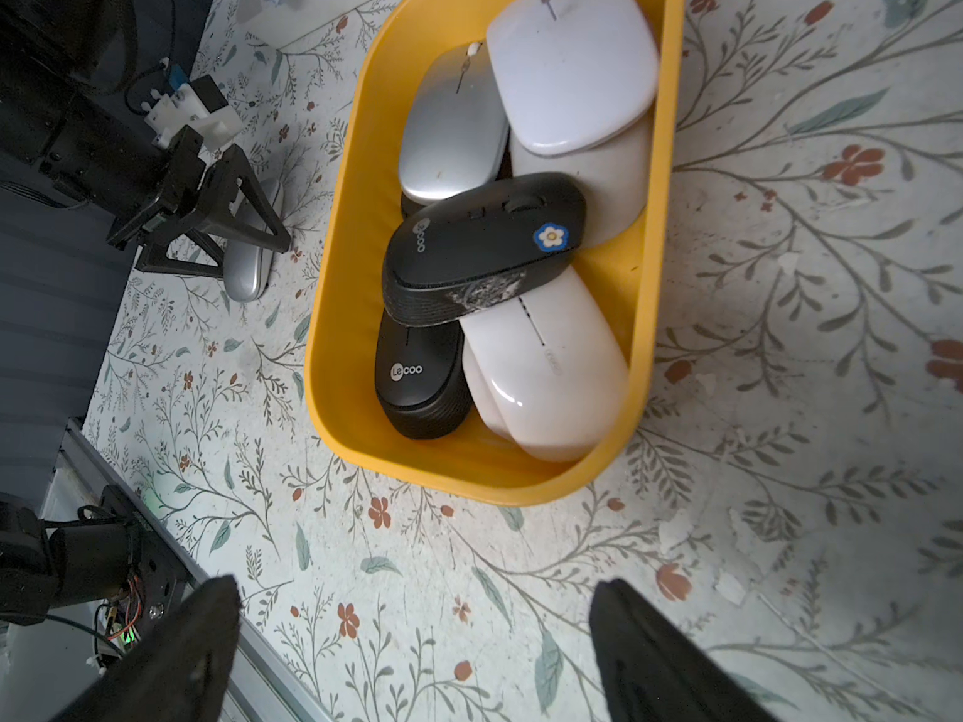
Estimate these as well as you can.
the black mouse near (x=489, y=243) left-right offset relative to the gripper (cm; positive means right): 2.7
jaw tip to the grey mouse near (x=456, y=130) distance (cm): 20.2
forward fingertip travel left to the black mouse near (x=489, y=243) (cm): 11.2
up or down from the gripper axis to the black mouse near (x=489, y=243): up
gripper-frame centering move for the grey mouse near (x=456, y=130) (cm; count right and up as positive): 1.7, 8.9
